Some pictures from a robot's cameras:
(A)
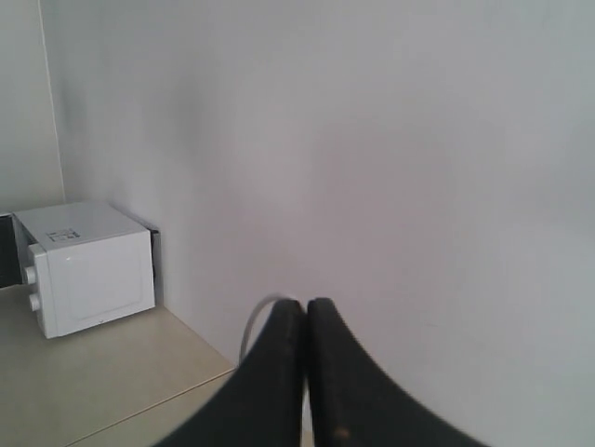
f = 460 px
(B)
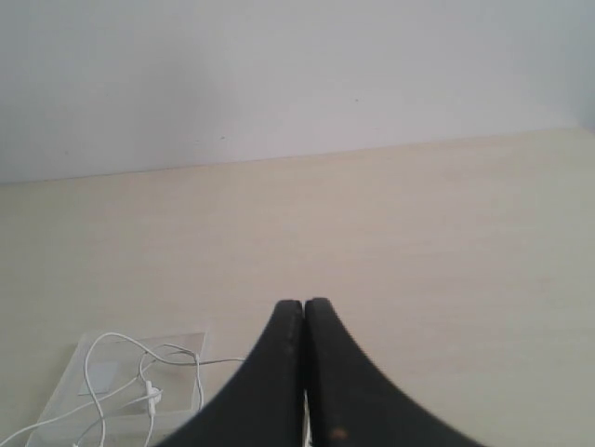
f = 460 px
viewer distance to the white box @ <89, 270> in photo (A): 126 cm
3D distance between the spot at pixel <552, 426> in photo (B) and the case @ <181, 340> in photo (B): 28 cm
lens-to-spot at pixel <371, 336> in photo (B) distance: 38 cm
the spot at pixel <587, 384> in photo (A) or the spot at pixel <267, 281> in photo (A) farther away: The spot at pixel <267, 281> in photo (A)
